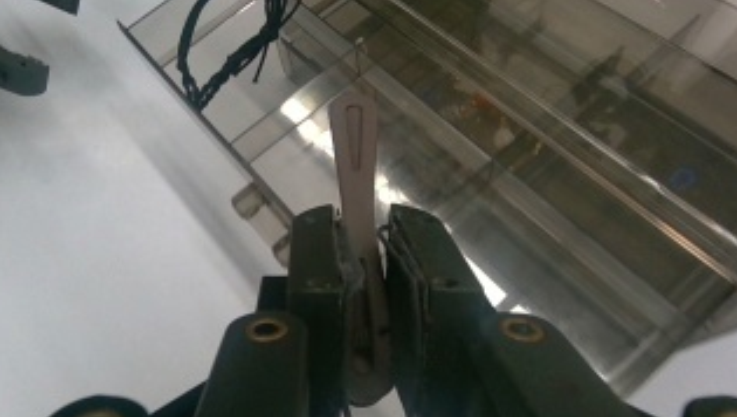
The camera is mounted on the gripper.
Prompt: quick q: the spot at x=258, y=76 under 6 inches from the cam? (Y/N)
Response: N

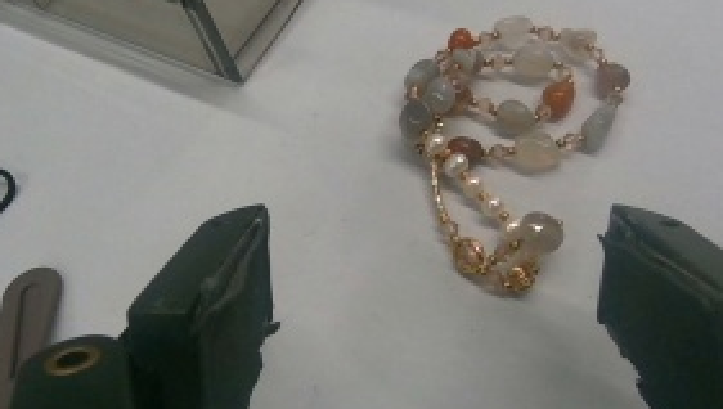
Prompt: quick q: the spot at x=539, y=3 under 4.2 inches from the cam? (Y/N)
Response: N

